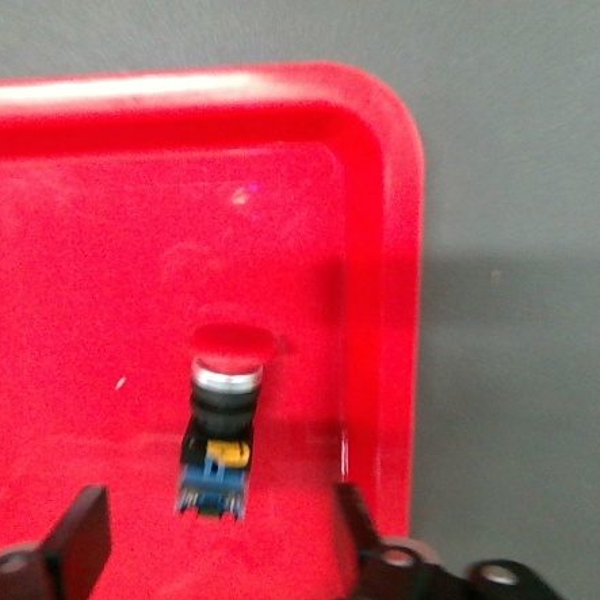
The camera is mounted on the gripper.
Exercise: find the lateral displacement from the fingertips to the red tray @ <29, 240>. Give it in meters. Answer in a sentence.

For the fingers to line up with the red tray @ <29, 240>, the hand should shift 0.086m left.

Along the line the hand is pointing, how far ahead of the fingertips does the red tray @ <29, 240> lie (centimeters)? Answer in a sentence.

Moving straight along its axis, the tool tip reaches the level of the red tray @ <29, 240> after 6.6cm.

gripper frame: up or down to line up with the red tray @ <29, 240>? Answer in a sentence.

In the gripper's frame, pointing straight at the red tray @ <29, 240> requires the gripper to move up.

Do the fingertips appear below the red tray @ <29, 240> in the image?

Yes.

